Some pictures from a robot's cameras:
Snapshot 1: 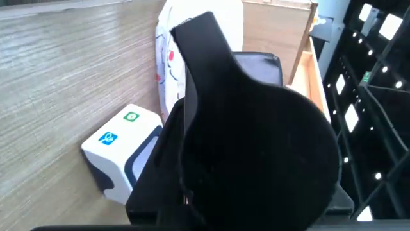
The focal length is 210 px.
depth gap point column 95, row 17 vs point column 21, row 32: 5.6 centimeters
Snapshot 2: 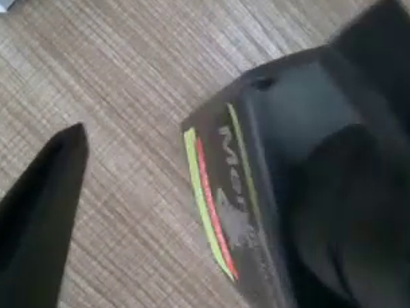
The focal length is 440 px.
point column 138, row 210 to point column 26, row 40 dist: 7.6 centimeters
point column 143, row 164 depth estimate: 17.0 centimeters
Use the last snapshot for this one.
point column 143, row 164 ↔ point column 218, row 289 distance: 5.8 centimeters
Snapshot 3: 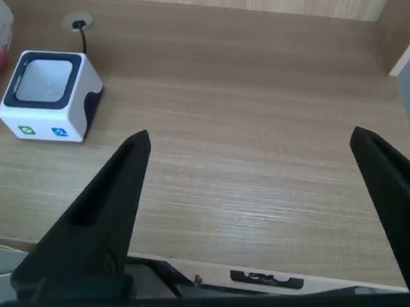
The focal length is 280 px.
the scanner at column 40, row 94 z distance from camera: 37.8 centimeters
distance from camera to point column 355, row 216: 33.2 centimeters
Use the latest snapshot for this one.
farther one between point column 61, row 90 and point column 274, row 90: point column 274, row 90
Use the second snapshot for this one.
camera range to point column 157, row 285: 17.3 centimeters
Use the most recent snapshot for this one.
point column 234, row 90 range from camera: 44.0 centimeters
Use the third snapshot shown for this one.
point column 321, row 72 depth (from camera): 45.3 centimeters
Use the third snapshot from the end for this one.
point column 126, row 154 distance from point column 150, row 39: 17.2 centimeters
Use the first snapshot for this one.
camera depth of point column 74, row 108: 22.0 centimeters
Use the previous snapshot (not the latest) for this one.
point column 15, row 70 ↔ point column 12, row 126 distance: 2.1 centimeters
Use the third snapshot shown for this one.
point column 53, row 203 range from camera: 35.9 centimeters
